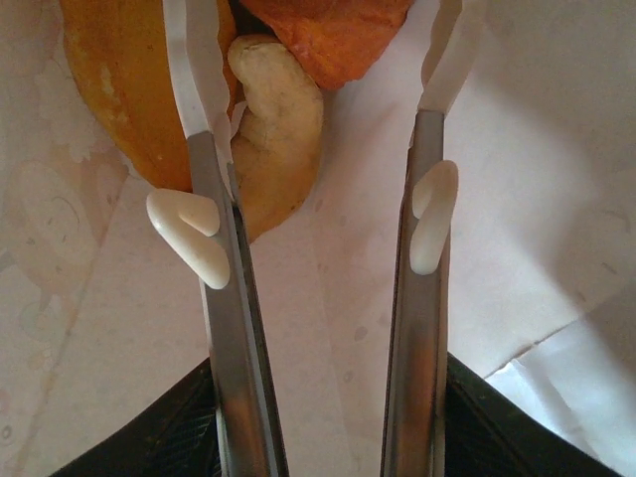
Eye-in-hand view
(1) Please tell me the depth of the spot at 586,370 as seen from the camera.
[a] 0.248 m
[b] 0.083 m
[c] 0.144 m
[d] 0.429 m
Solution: c
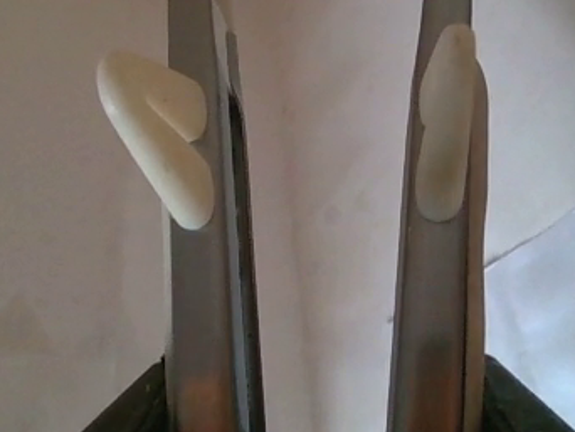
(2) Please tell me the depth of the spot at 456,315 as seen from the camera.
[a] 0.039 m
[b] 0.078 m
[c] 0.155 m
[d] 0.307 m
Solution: b
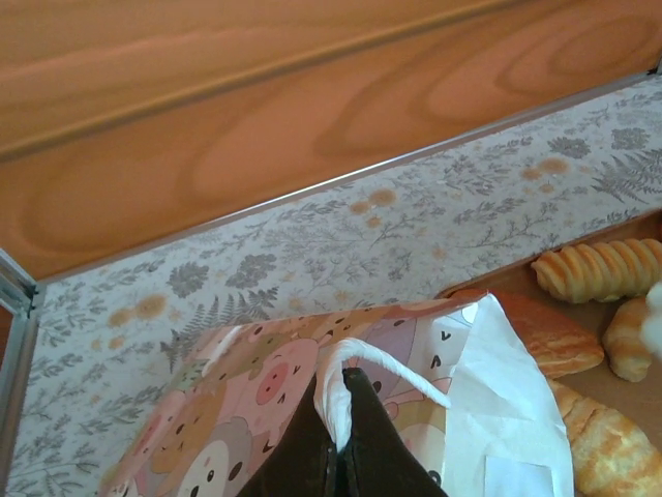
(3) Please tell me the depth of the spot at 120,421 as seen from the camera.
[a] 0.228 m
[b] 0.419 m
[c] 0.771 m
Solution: b
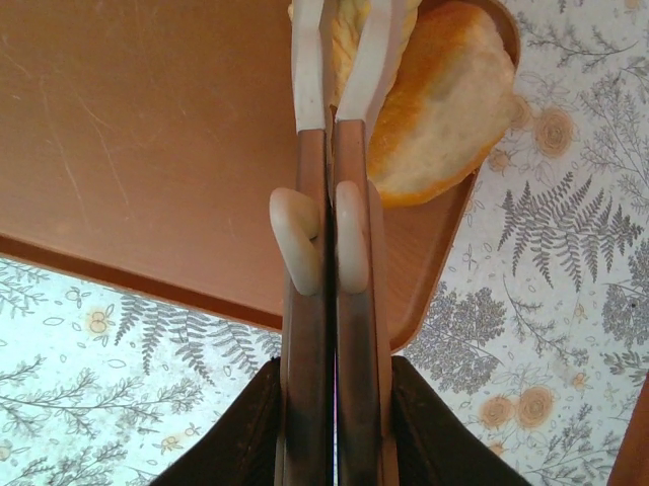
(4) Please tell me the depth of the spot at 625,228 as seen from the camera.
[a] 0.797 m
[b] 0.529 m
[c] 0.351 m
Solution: c
